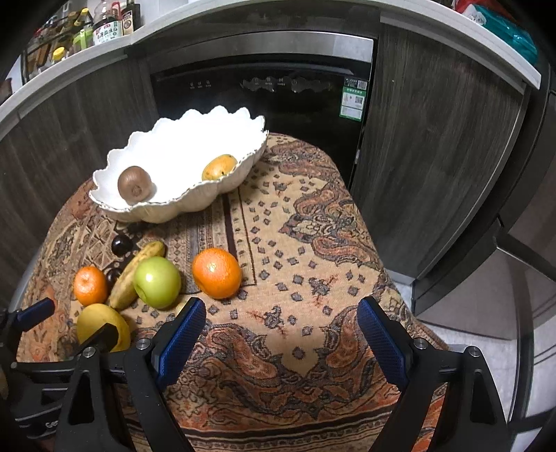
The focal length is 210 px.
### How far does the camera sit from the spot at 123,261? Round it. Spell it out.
twenty-two centimetres

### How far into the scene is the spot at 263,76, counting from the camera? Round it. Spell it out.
thirty-five centimetres

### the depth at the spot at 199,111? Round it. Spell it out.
forty-seven centimetres

